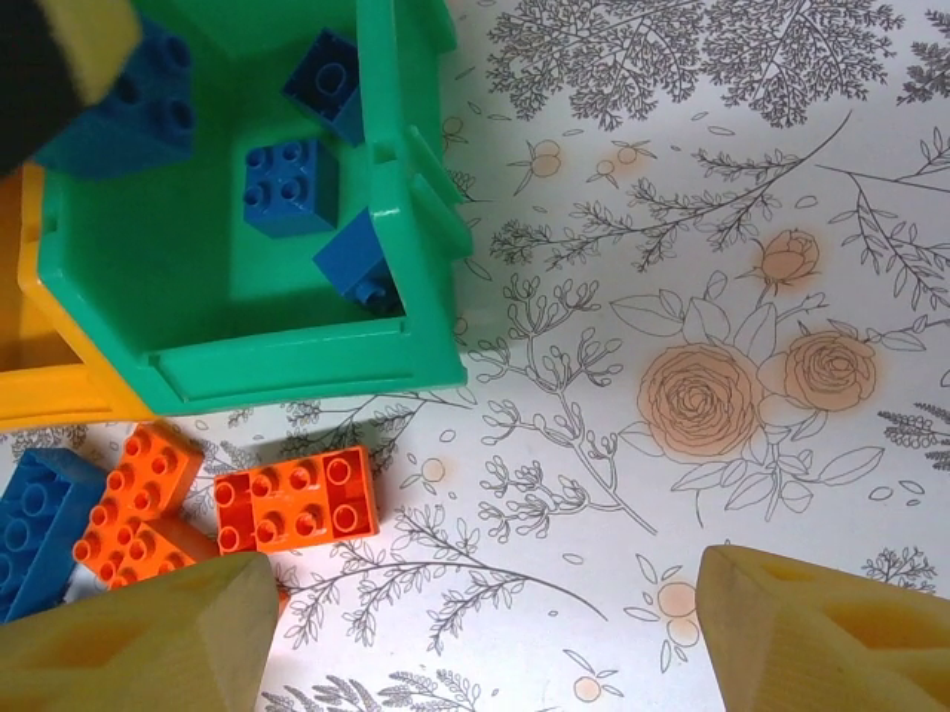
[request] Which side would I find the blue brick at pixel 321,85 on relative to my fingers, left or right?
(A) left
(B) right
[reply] A
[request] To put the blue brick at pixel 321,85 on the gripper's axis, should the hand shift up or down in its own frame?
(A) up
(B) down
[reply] A
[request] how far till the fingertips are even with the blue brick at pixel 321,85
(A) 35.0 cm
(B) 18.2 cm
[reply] B
